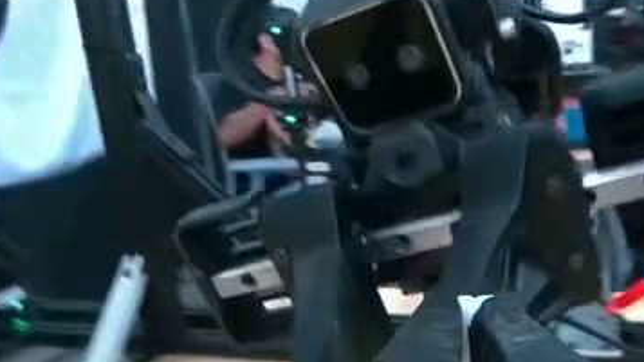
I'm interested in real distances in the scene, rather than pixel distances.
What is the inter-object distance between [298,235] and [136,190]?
0.457 m

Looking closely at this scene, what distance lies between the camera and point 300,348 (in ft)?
0.430

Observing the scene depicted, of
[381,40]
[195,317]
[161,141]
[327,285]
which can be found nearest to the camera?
[327,285]

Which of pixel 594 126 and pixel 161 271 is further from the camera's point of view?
pixel 161 271

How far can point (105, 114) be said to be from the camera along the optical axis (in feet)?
1.928

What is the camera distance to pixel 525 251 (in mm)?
157

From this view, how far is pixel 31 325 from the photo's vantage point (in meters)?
0.741

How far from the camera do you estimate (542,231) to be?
0.156 meters

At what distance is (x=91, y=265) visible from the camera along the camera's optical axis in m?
0.841

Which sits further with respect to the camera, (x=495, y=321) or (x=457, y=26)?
(x=457, y=26)

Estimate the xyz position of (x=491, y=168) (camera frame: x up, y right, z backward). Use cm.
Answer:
(0.4, 4.5, -15.2)

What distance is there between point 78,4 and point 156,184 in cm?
17.5

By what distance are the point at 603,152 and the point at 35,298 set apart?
0.744 m

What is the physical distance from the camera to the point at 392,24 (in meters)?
0.173

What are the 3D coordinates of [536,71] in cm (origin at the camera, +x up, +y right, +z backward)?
(5.3, 10.3, -27.2)

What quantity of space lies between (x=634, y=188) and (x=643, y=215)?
0.055ft

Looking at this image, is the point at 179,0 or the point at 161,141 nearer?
the point at 161,141

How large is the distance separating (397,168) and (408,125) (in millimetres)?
14

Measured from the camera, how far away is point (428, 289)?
0.199m

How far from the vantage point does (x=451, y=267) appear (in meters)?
0.128

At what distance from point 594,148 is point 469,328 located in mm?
103

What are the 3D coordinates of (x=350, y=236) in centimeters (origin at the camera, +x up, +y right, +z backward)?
(-1.7, 0.9, -17.5)

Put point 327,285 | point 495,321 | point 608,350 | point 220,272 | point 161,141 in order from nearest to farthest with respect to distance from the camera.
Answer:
1. point 495,321
2. point 327,285
3. point 220,272
4. point 608,350
5. point 161,141
